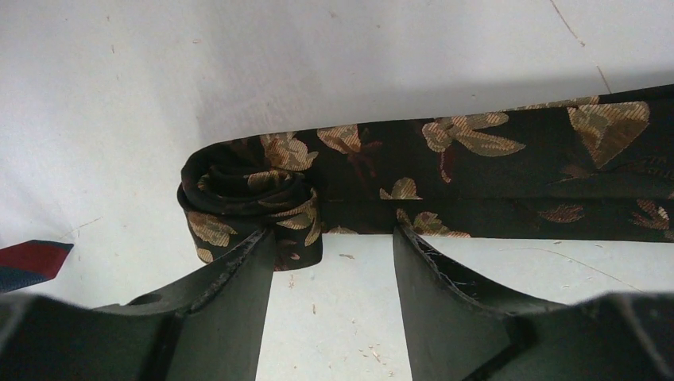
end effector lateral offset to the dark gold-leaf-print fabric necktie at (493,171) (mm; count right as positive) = +56
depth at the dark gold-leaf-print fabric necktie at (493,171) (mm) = 118
